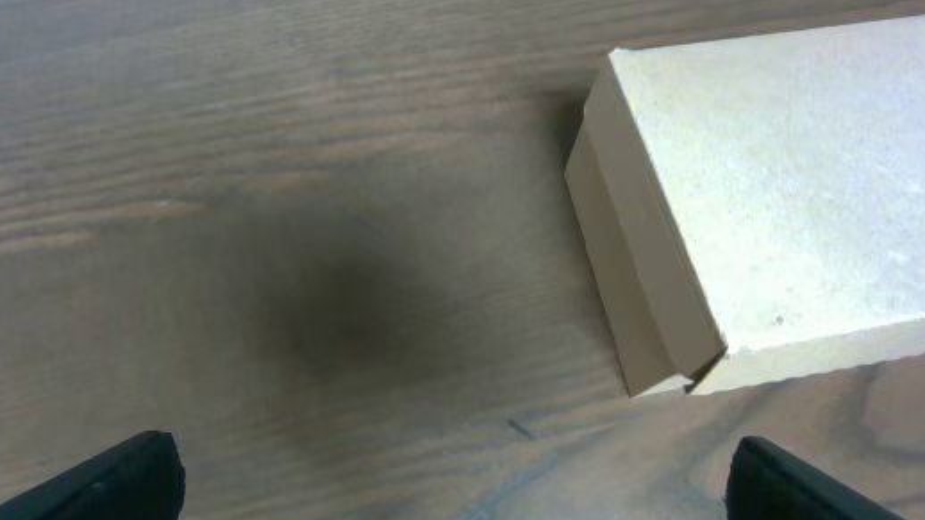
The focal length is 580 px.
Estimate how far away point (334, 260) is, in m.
0.318
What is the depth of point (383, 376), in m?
0.293
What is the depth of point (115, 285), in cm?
31.0
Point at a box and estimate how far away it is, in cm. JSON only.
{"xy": [790, 168], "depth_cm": 22.6}
